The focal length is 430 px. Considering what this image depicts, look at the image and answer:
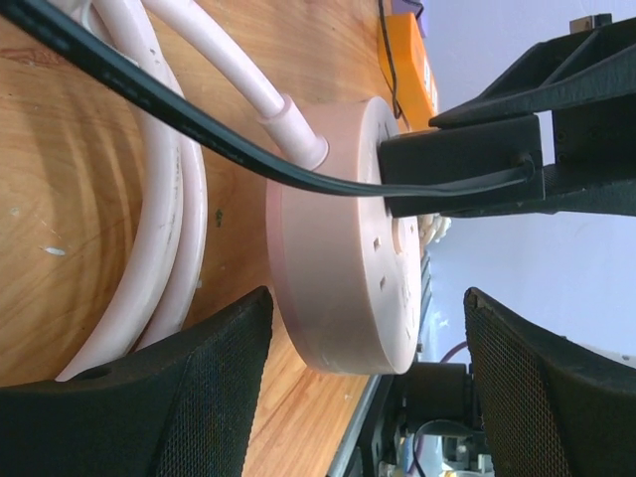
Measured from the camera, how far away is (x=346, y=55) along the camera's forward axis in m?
0.289

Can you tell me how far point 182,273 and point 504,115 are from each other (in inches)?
4.18

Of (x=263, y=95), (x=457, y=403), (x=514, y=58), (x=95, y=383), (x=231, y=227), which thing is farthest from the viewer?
(x=514, y=58)

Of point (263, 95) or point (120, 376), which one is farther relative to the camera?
point (263, 95)

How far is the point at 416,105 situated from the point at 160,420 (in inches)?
16.86

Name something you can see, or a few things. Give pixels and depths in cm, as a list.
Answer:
- plug (454, 164): 13.1 cm

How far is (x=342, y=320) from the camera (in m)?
0.119

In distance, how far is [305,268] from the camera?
11.5cm

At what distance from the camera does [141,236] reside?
0.350 ft

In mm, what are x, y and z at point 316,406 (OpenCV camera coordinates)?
(0, 88, 223)

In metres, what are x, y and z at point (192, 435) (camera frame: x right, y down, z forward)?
(-0.025, 0.039, 0.088)

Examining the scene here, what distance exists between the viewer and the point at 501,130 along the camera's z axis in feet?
0.414

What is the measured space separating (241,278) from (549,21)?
0.562 m

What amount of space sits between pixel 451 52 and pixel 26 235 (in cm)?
59.2

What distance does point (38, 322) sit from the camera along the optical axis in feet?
0.304

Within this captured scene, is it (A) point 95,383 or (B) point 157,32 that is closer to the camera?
(A) point 95,383

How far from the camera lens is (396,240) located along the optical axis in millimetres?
147

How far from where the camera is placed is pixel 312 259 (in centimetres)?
11.5
